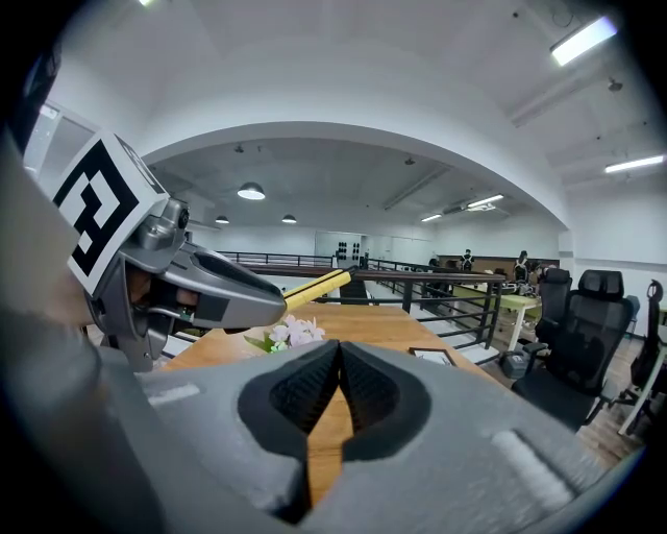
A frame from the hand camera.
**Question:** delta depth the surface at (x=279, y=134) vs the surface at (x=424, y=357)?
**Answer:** 64.0 centimeters

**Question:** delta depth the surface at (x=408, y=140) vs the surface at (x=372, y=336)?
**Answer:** 45.5 centimeters

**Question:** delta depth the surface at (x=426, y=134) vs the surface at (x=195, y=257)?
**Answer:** 96.7 centimeters

